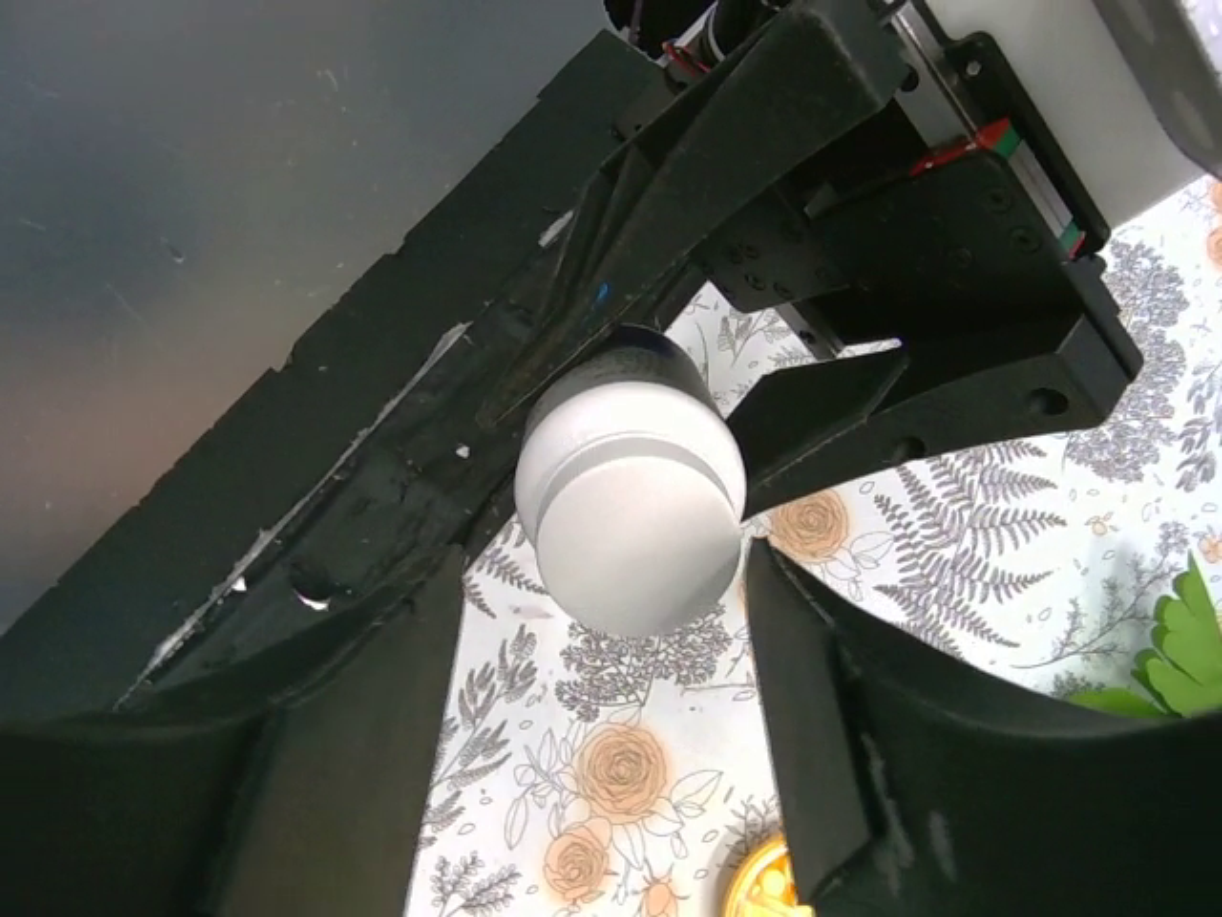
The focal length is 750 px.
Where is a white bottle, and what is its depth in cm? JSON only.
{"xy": [631, 486], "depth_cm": 13.7}
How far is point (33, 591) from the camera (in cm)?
31.2
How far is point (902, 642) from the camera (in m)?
0.094
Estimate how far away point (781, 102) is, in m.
0.132
